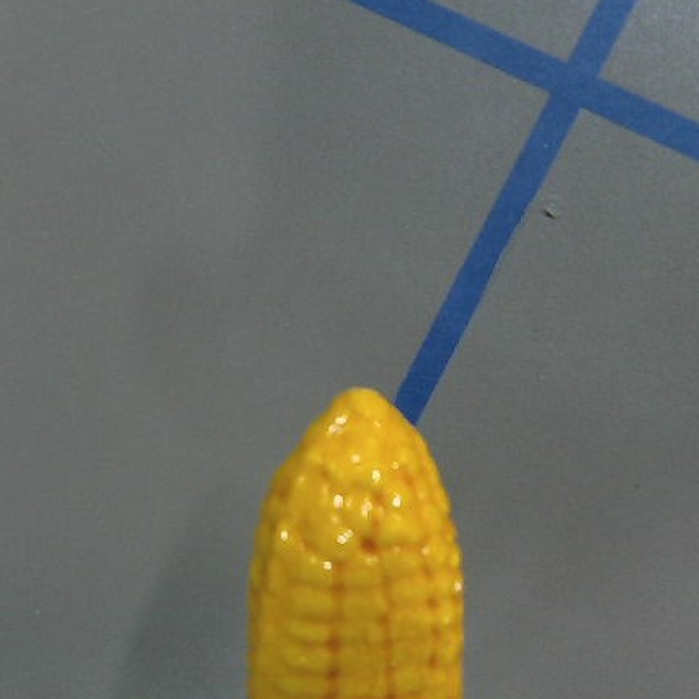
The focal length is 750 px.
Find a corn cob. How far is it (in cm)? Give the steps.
Location: (355, 600)
Opposite edges: (252, 568), (459, 568)
Span in pixels = 459 - 252 = 207 px
Actual span ≈ 3.7 cm
Depth = focal length × actual span / span in pixels = 750 × 3.7 / 207 = 13.4 cm
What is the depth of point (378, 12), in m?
0.24
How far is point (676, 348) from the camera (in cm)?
23.4
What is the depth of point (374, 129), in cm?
23.8
